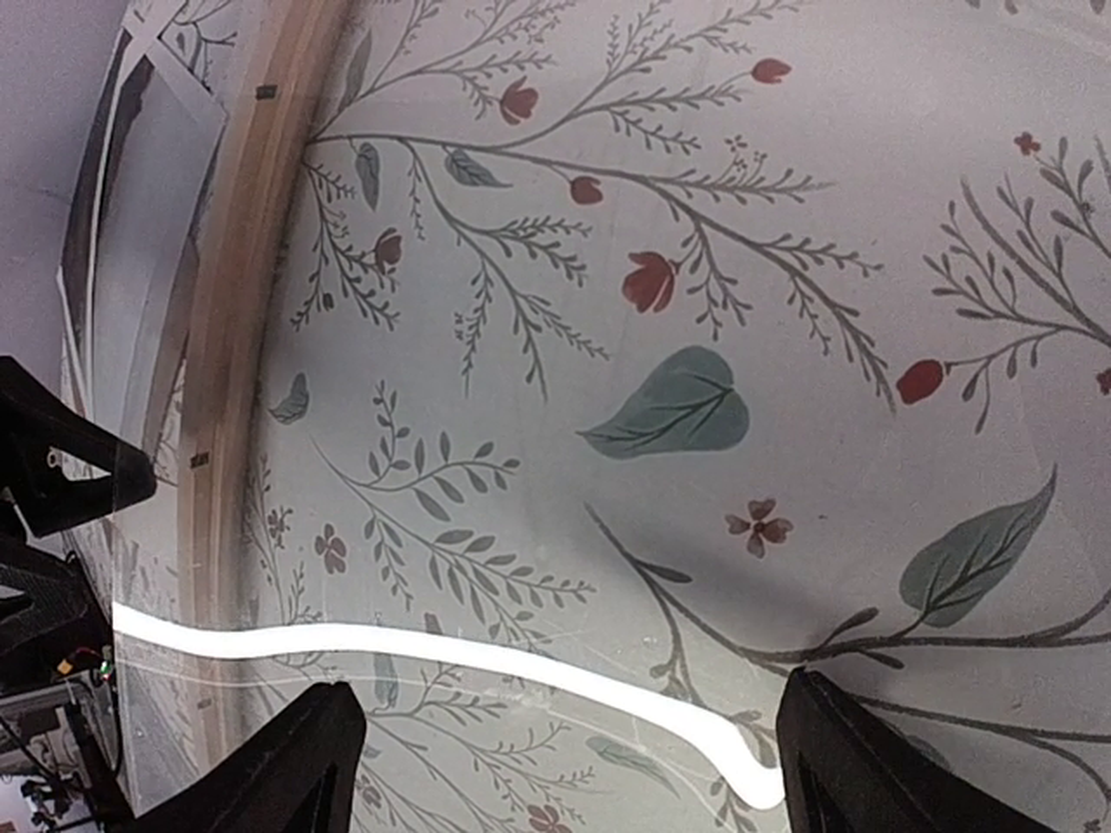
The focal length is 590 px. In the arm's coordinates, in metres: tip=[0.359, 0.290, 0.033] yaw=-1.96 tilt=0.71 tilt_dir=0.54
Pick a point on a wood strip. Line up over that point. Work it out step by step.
Wood strip: at (295, 47)
Going straight down, the gripper lands at: (637, 660)
Offset right in the picture ≈ -0.099 m
Offset up in the picture ≈ 0.166 m
Picture right, in the arm's axes = (cos(yaw), sin(yaw)) = (cos(-1.96), sin(-1.96)) = (-0.379, -0.925)
Picture up, in the arm's axes = (-sin(yaw), cos(yaw)) = (0.925, -0.379)
Move = offset right × picture right + offset up × picture up = -0.099 × (-0.379, -0.925) + 0.166 × (0.925, -0.379) = (0.191, 0.029) m
Target = tip + move = (0.359, 0.290) + (0.191, 0.029) = (0.550, 0.319) m
Distance to move = √(0.191² + 0.029²) = 0.193 m
Already lined up (within 0.02 m)? 0.193 ≥ 0.02, so no
